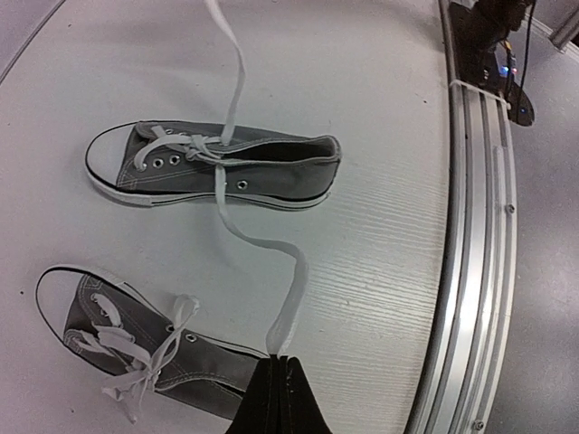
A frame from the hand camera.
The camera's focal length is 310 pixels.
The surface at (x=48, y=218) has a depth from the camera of 28.4 cm.
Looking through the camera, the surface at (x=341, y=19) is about 38.6 cm away.
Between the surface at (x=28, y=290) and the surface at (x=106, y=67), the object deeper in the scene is the surface at (x=106, y=67).
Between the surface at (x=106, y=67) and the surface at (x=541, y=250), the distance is 61.4 cm.
